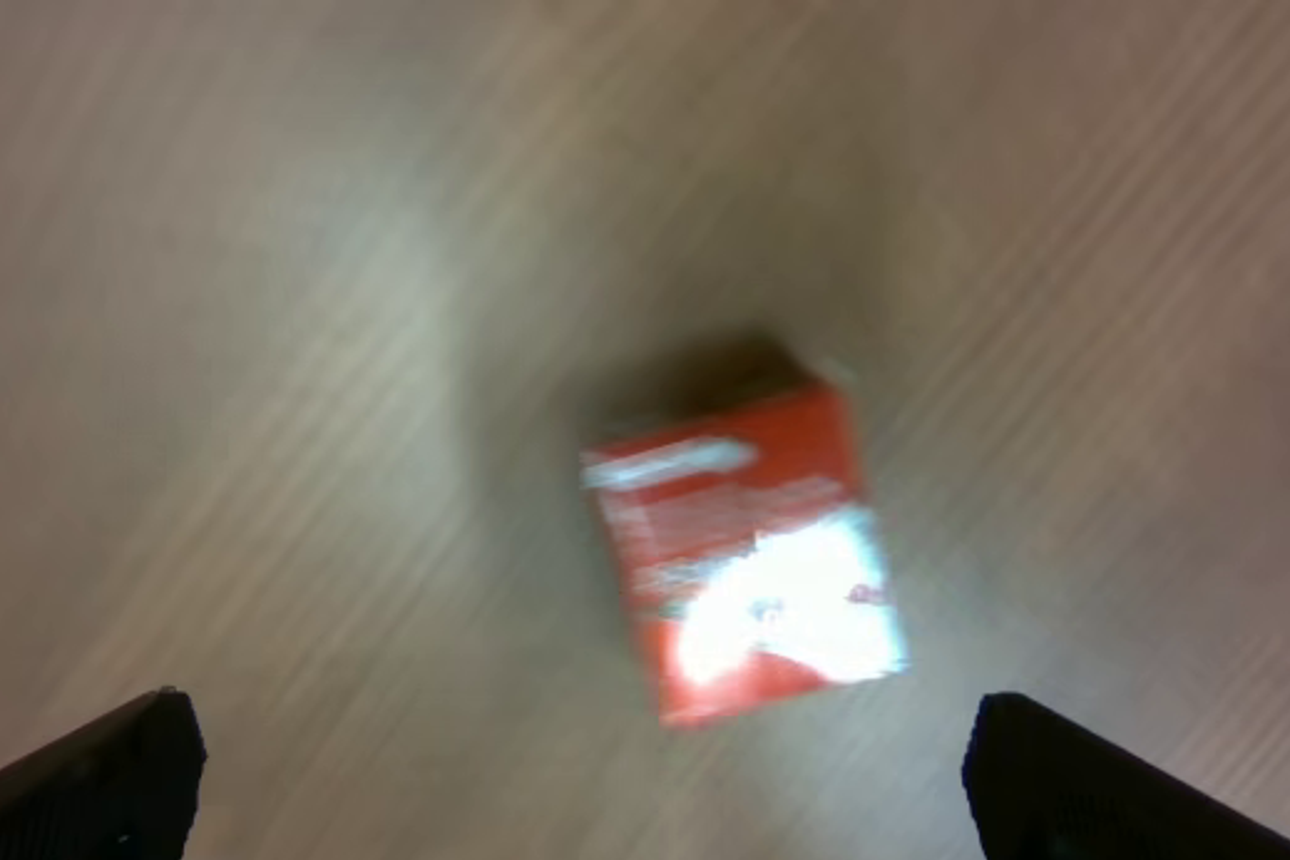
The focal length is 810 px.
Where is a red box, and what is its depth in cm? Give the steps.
Pixel: (731, 495)
Endpoints: (709, 419), (788, 694)
Size in pixels = sqrt((788 - 709)**2 + (694 - 419)**2) = 286 px
True size ~ 8.2 cm
Depth = focal length * true size / size in pixels = 810 * 8.2 / 286 = 23.2 cm
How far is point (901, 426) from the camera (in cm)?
24.7
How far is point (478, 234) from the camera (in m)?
0.23
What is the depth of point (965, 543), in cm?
25.5
